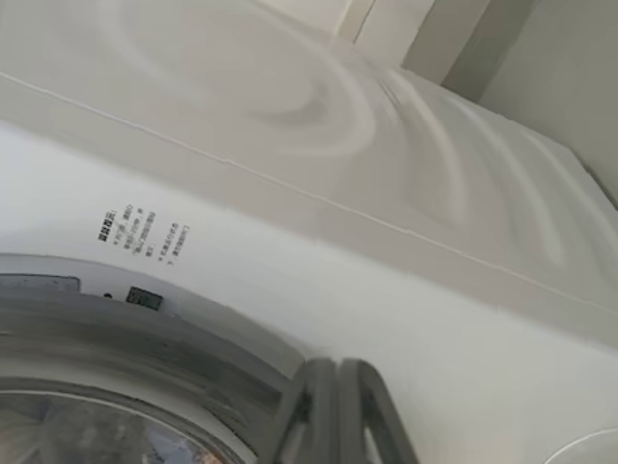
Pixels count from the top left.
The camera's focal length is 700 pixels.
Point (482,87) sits 1.168 m from the camera.
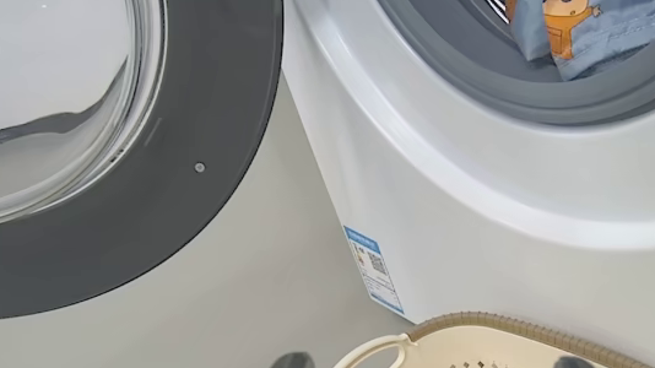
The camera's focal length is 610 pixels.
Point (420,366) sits 0.478 m from the camera.
